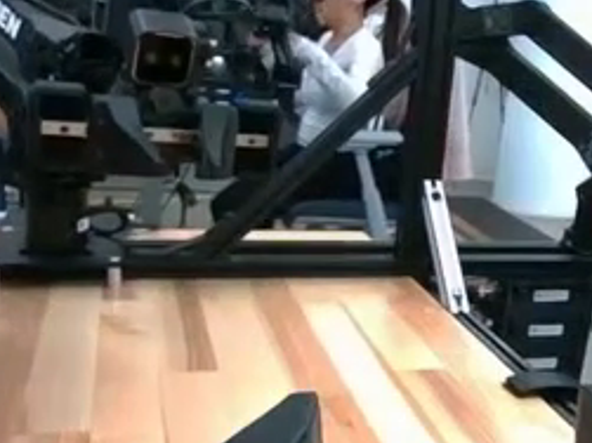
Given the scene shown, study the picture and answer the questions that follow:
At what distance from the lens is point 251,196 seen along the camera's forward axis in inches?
31.44

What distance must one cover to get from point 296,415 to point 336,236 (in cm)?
88.7

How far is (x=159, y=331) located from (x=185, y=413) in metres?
0.147

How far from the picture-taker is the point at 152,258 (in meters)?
0.792

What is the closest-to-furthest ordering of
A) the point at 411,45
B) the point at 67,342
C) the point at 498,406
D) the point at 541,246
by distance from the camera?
the point at 498,406 < the point at 67,342 < the point at 411,45 < the point at 541,246

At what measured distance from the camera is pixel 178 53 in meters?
0.616

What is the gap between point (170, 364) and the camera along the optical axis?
0.594 meters

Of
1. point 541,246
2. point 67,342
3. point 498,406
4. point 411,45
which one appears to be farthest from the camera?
point 541,246

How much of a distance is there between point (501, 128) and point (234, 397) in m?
4.416

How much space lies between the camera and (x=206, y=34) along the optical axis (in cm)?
63.8

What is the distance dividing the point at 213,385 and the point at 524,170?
4418mm

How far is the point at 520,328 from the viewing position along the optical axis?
0.889 meters

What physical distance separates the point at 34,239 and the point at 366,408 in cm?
39.6

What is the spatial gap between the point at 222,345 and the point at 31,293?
20.7 centimetres

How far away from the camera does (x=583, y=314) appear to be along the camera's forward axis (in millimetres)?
897

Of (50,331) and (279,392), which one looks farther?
(50,331)

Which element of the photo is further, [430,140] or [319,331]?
[430,140]

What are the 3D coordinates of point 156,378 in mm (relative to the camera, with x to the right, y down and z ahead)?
(-101, 116, 570)

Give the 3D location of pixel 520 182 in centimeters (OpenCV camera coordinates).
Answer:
(141.5, -24.5, 472.6)

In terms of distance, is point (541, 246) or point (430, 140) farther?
point (541, 246)

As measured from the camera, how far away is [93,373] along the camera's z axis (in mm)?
575

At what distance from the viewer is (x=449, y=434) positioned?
0.506m

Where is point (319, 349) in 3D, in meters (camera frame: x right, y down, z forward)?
(0.021, 0.108, 0.638)
